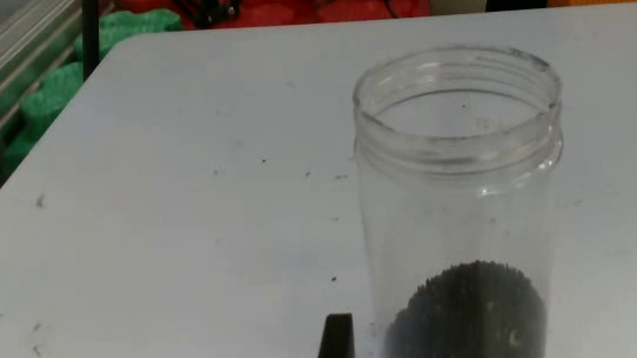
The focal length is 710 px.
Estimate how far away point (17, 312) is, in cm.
42.4
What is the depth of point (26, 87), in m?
0.816
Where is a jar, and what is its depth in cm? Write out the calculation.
Location: (455, 276)
Edges: (366, 250), (550, 246)
Size in pixels = √((550 − 366)² + (250 − 246)²) = 184 px
True size ≈ 5.9 cm
Distance from the camera = focal length × true size / size in pixels = 710 × 5.9 / 184 = 22.8 cm
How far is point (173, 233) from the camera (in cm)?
47.4
